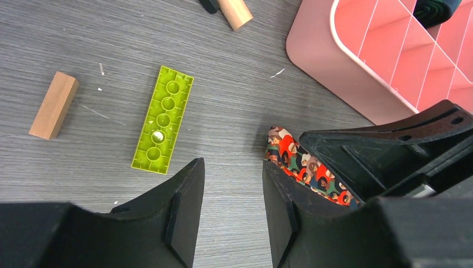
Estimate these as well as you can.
If the pale wooden roller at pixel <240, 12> and the small wooden block at pixel <64, 84> are sorted by x with reverse=False, which ends up last, the pale wooden roller or the small wooden block at pixel <64, 84>?
the pale wooden roller
To centre the small wooden block at pixel <64, 84> in the next shot, should the wrist yaw left or right?
left
If the image were mirrored left to right before planning, on which side, left or right, would the pink basket at pixel <393, 66> appear?
left
Would the pink basket at pixel <393, 66> mostly fit inside a crop of the image's right half?
yes
